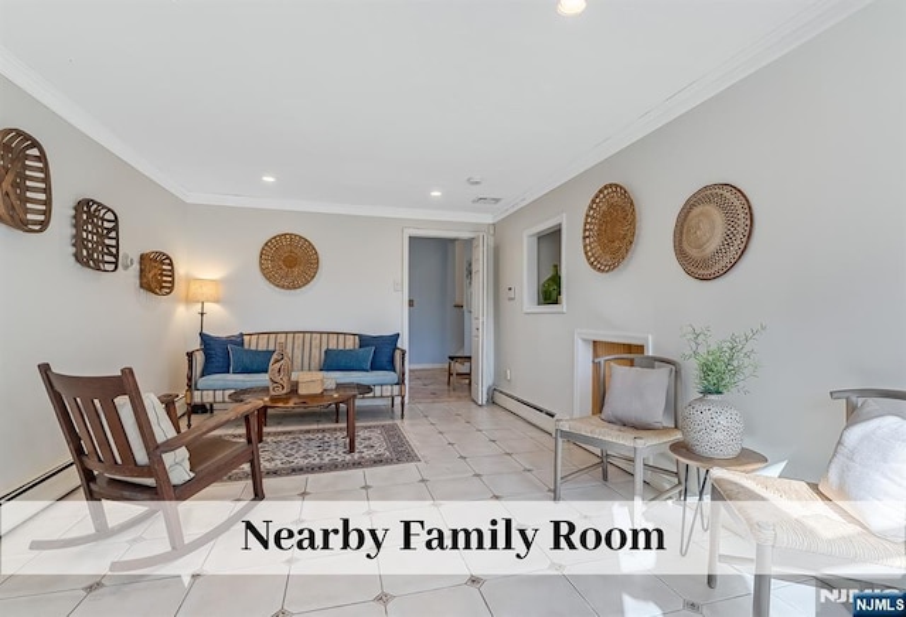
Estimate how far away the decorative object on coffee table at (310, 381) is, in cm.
330.1
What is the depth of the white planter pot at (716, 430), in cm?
180.8
